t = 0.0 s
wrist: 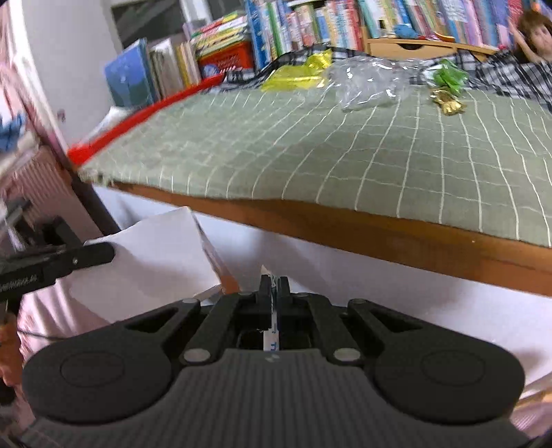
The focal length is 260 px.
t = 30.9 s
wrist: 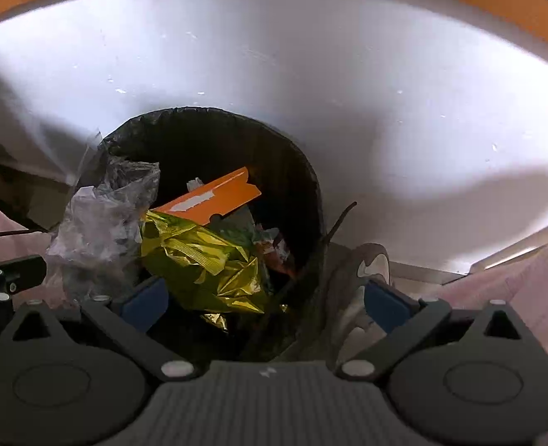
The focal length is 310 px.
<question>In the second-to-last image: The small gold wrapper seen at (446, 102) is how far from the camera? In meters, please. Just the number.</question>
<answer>0.261</answer>
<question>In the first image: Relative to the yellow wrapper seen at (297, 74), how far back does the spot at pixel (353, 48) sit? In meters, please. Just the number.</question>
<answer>0.145</answer>
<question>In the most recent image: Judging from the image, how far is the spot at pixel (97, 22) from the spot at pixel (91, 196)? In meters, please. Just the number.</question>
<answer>0.169</answer>
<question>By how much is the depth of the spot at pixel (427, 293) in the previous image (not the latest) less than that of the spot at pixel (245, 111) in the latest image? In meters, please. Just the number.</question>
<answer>0.074</answer>
